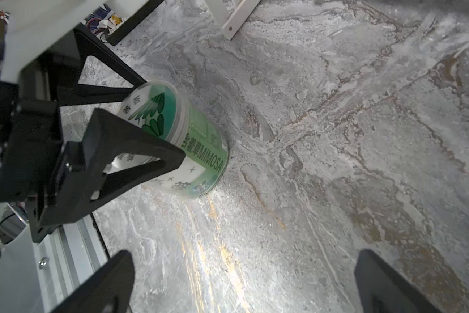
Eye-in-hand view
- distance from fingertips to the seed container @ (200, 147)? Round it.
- About 0.14 m straight-line.
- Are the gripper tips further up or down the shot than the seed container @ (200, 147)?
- In the shot, the gripper tips appear further down.
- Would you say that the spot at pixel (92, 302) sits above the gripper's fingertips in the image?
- No.
